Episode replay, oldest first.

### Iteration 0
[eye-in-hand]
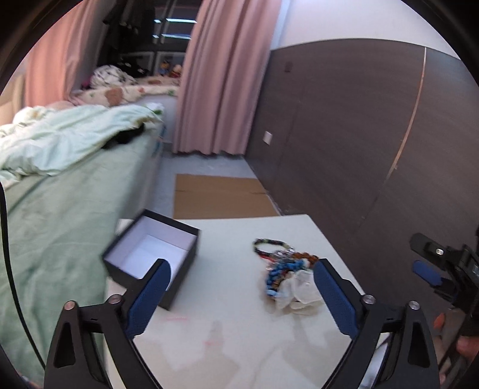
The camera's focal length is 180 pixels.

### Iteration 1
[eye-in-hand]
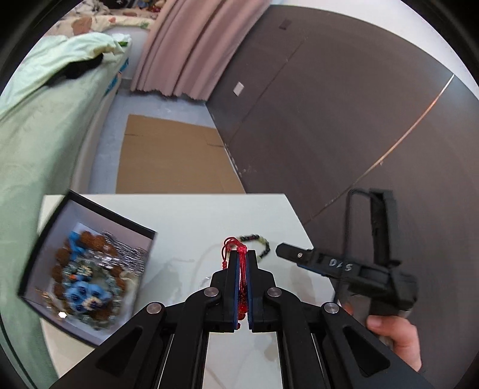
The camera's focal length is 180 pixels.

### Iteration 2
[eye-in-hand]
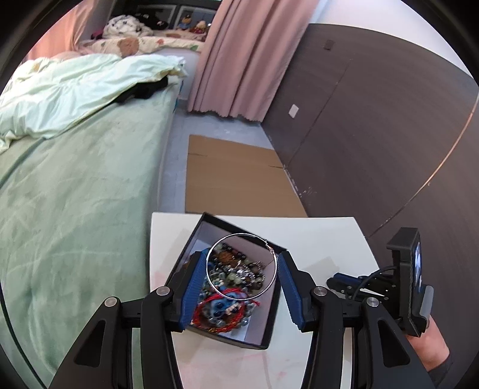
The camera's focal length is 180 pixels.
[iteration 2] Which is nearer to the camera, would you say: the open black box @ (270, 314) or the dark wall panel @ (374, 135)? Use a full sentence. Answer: Between the open black box @ (270, 314) and the dark wall panel @ (374, 135), the one closer to the camera is the open black box.
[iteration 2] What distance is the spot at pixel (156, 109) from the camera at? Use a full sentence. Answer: Measured from the camera, the spot at pixel (156, 109) is 442 mm away.
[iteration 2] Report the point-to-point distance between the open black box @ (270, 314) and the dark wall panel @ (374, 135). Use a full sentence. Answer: The open black box @ (270, 314) and the dark wall panel @ (374, 135) are 854 mm apart.
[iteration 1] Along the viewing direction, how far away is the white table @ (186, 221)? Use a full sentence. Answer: The camera sees the white table @ (186, 221) at a depth of 241 mm.
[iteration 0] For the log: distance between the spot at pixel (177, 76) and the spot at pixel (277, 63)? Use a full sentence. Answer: The distance separating the spot at pixel (177, 76) and the spot at pixel (277, 63) is roughly 1347 mm.
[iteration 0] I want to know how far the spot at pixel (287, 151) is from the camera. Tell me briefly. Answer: The spot at pixel (287, 151) sits 1142 mm from the camera.
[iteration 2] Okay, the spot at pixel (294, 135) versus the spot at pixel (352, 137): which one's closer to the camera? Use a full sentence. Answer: Between the spot at pixel (294, 135) and the spot at pixel (352, 137), the lens is nearest to the spot at pixel (352, 137).
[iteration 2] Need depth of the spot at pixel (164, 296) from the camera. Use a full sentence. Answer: The camera is separated from the spot at pixel (164, 296) by 71 mm.
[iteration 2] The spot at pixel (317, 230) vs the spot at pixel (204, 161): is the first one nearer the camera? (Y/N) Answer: Y
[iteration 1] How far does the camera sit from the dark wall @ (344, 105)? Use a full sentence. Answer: The range from the camera to the dark wall @ (344, 105) is 564 mm.
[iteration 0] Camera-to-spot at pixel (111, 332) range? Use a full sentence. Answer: The camera sees the spot at pixel (111, 332) at a depth of 44 mm.
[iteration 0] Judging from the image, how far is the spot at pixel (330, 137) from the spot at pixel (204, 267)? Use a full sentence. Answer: The distance separating the spot at pixel (330, 137) and the spot at pixel (204, 267) is roughly 836 mm.
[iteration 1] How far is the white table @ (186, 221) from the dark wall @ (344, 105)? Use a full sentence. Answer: The straight-line distance between the white table @ (186, 221) and the dark wall @ (344, 105) is 723 mm.
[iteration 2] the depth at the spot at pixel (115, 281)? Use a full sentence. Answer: Measured from the camera, the spot at pixel (115, 281) is 163 mm away.
